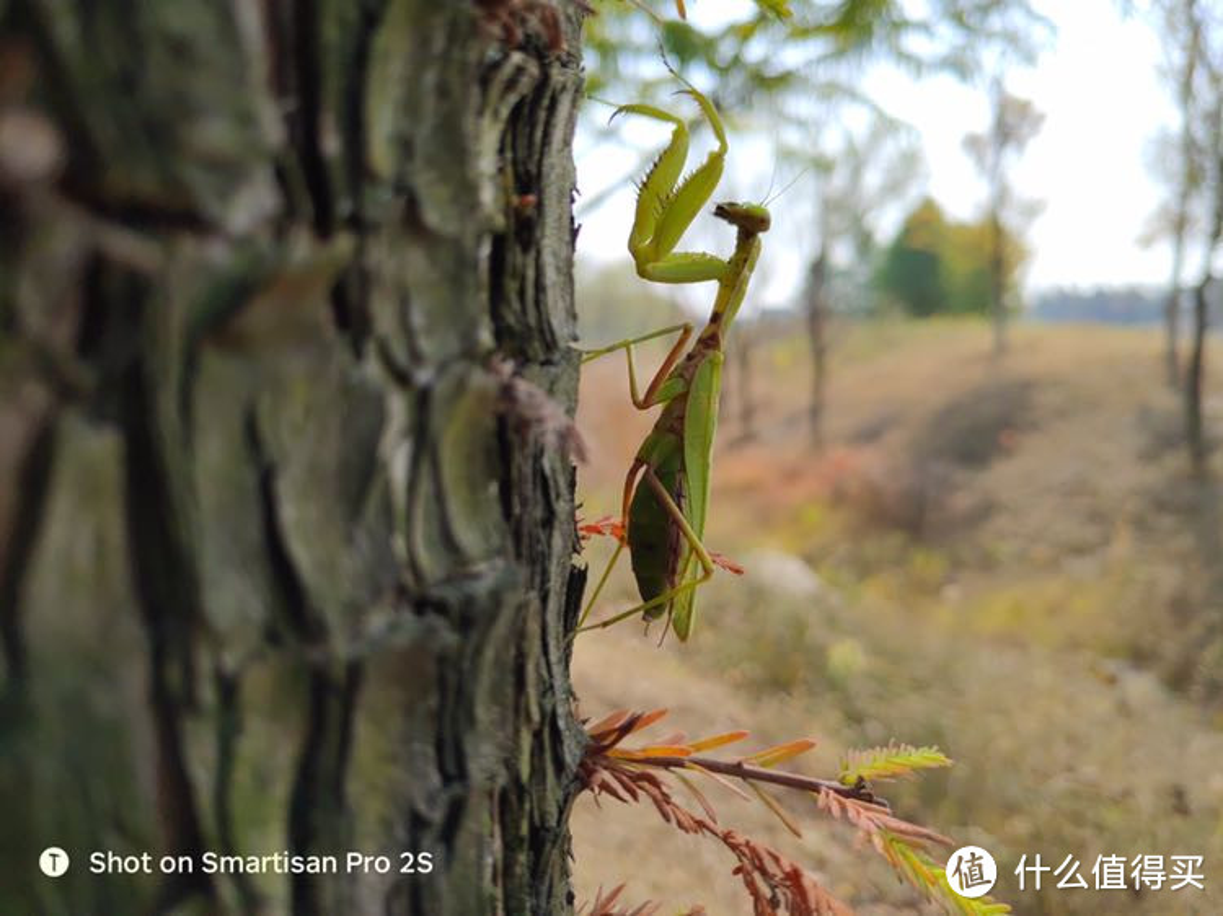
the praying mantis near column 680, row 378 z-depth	0.236 m.
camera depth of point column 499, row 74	0.130 m.
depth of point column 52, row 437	0.110 m.
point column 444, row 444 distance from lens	0.128 m.
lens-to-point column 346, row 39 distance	0.118 m.
